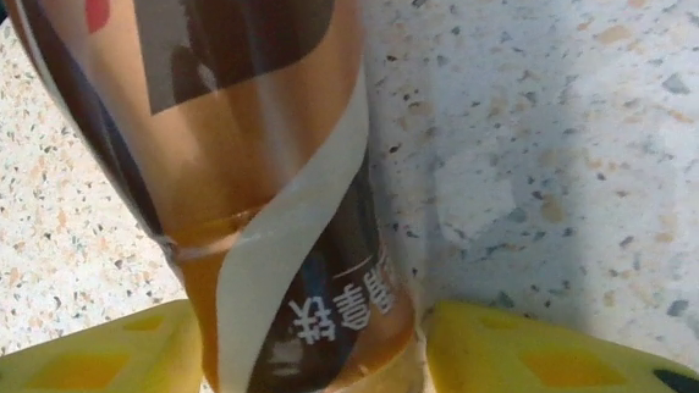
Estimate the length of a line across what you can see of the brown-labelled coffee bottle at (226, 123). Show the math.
Physical size ≈ 4.1 cm
Edge pixels: (98, 162), (364, 83)
Apparent size = √((364 − 98)² + (162 − 83)²) = 277 px
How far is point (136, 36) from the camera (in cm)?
6.0
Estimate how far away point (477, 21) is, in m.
0.092
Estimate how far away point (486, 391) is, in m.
0.066
